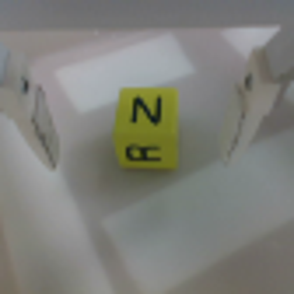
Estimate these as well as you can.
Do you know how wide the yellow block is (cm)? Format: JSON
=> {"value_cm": 3.1}
